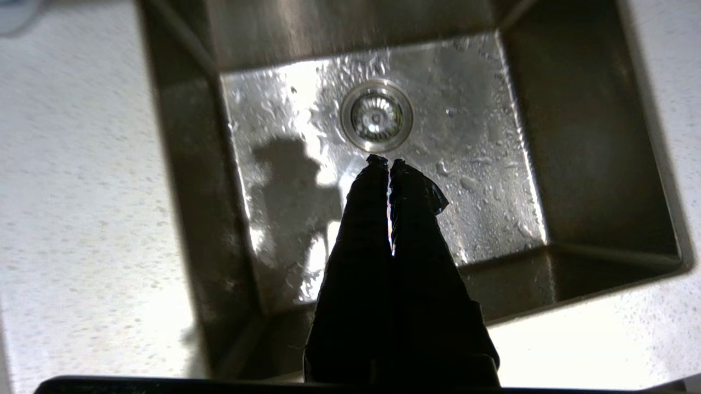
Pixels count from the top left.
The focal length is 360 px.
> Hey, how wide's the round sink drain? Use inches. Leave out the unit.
4.6
